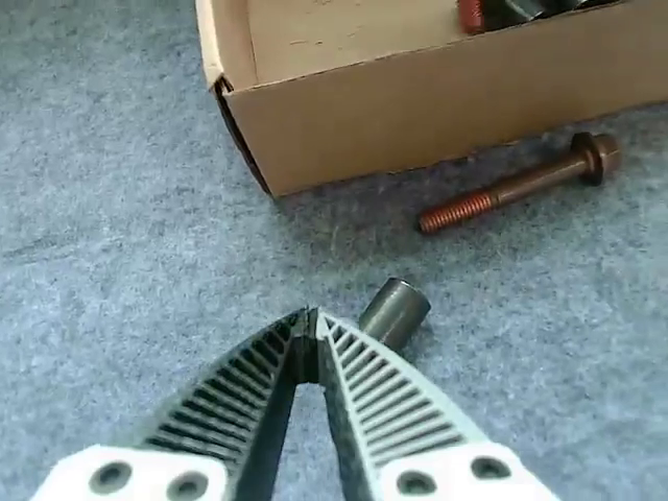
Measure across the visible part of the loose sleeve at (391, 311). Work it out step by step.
Physical size: about 1.7 cm
Edge pixels: (373, 298), (415, 329)
Size in the image = sqrt((415 - 373)^2 + (329 - 298)^2) = 52 px
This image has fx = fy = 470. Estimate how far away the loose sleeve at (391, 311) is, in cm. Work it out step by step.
Depth = focal length * physical size / size in the image = 470 * 1.7 / 52 = 15.4 cm
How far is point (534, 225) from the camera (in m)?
0.173
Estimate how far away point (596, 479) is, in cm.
13.7
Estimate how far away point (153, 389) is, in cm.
16.9
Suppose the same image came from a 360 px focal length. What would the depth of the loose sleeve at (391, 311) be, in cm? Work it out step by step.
Depth = focal length * physical size / size in the image = 360 * 1.7 / 52 = 11.8 cm
